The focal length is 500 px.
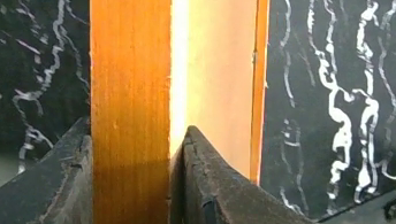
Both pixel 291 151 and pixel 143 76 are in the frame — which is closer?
pixel 143 76

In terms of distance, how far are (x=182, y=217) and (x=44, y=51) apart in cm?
25.2

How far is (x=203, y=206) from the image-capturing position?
0.309ft

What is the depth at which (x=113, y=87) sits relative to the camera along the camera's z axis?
11.4 cm

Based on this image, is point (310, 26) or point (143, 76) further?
point (310, 26)

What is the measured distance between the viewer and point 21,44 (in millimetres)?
343

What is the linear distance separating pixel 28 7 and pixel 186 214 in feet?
0.86

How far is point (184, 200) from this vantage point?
133mm

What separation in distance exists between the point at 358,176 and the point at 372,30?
15.5 centimetres

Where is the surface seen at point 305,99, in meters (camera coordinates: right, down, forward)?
(0.102, -0.013, 0.491)

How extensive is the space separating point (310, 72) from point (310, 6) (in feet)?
0.20

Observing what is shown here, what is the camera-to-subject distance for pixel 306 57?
0.48 metres

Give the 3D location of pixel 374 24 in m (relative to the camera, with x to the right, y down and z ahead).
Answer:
(0.177, -0.089, 0.514)

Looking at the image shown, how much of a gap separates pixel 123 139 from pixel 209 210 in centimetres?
3.6

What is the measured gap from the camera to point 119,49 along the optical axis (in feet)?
0.36

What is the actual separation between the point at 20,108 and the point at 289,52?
0.812 ft

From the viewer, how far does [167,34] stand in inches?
4.29

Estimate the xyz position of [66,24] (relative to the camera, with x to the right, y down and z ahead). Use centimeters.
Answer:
(-9.7, -6.4, 35.6)

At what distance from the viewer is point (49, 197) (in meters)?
0.09

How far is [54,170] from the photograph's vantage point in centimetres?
10.0
